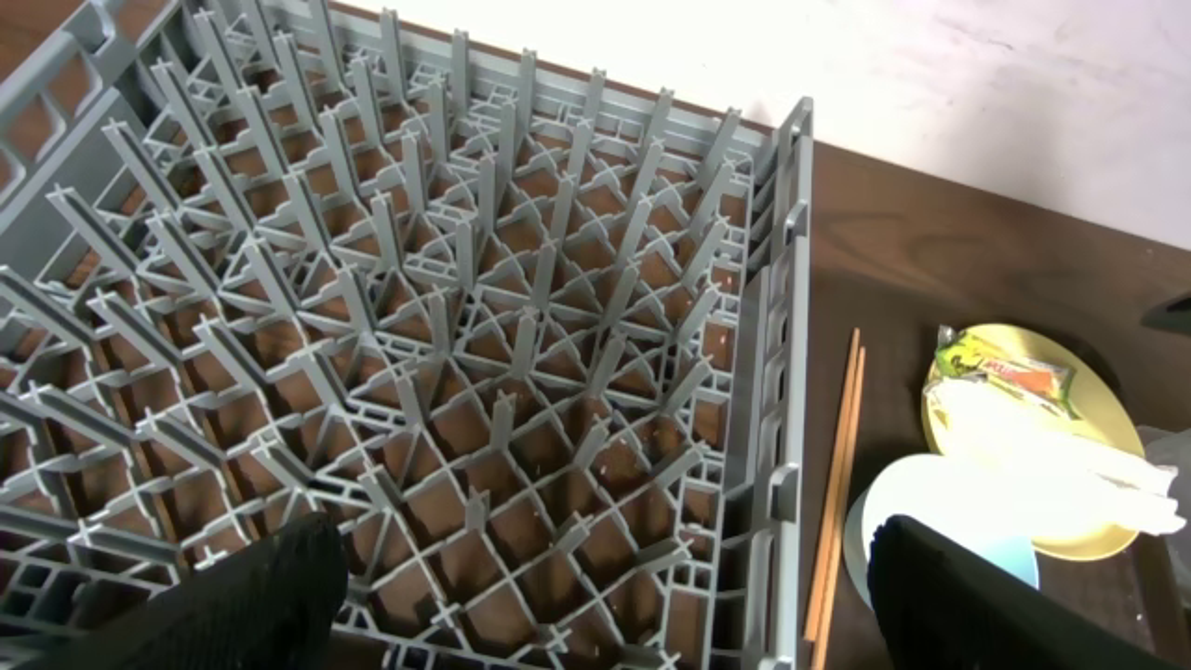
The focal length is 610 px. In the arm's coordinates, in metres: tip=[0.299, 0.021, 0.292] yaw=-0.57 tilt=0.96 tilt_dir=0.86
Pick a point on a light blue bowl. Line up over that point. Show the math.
Light blue bowl: pixel (936, 490)
Spot straight below the gripper: (499, 627)
Error right in the image ≈ 0.283 m
Error up in the image ≈ 0.086 m
Image right, in the arm's axes = (cos(yaw), sin(yaw)) = (cos(-0.57), sin(-0.57)) = (0.842, -0.540)
Image up, in the arm's axes = (-sin(yaw), cos(yaw)) = (0.540, 0.842)
Move = error right * image right + error up * image up = 0.283 * (0.842, -0.540) + 0.086 * (0.540, 0.842) = (0.285, -0.080) m
Goal = tip + move = (0.299, 0.021) + (0.285, -0.080) = (0.584, -0.059) m
Distance to move = sqrt(0.285^2 + (-0.080)^2) = 0.296 m
Lined up before moving (within 0.02 m)? 0.296 >= 0.02, so no
